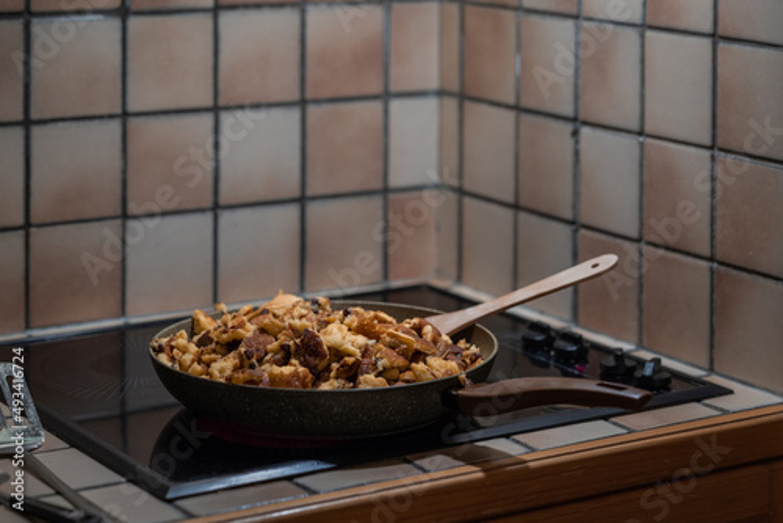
Between the countertop tile at pixel (241, 498) and the wooden spoon, the one closer to the camera is the countertop tile.
Out of the cooked food in pan at pixel (312, 346) and point (27, 248), closest to the camera is the cooked food in pan at pixel (312, 346).
In terms of distance to the camera, between the beige wall tile at pixel (677, 196) and the frying pan at pixel (379, 400) the larger belongs to the beige wall tile.
The estimated depth of the pan handle at pixel (544, 395) from the camera is 1.54 m.
In the depth comparison of point (768, 47) and point (479, 80), the closer one is point (768, 47).
From the lens, point (392, 171) is about 2.07 m away.
